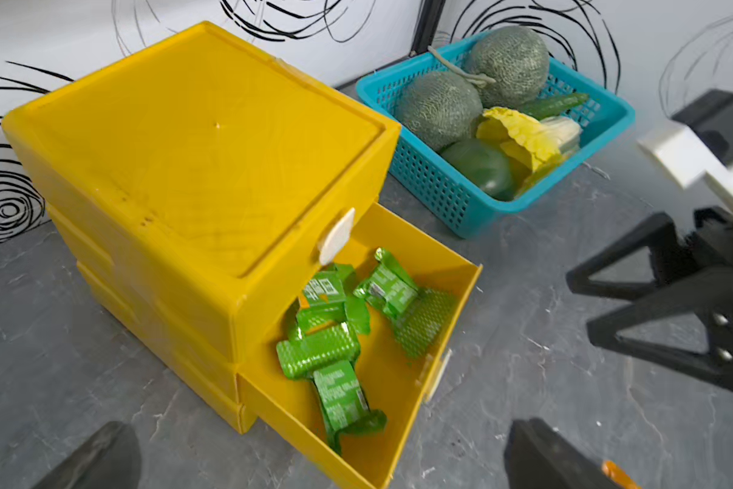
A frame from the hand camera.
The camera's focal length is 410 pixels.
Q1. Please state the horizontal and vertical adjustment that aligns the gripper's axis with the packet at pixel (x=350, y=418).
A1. Go 0.022 metres right and 0.175 metres down.

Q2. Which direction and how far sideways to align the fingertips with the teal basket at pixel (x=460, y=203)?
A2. Just about 0.169 metres right.

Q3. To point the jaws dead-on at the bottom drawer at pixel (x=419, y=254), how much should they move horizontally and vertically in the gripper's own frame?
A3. You'd move 0.090 metres right and 0.117 metres down.

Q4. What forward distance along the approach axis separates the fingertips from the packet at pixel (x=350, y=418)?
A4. Estimated 0.136 metres.

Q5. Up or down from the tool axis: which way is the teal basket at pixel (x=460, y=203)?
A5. Move the gripper down.

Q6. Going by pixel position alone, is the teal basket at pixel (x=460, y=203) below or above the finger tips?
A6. In the camera image, the teal basket at pixel (x=460, y=203) is above the finger tips.

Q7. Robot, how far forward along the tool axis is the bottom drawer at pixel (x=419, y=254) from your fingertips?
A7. 0.250 metres from the fingertips.

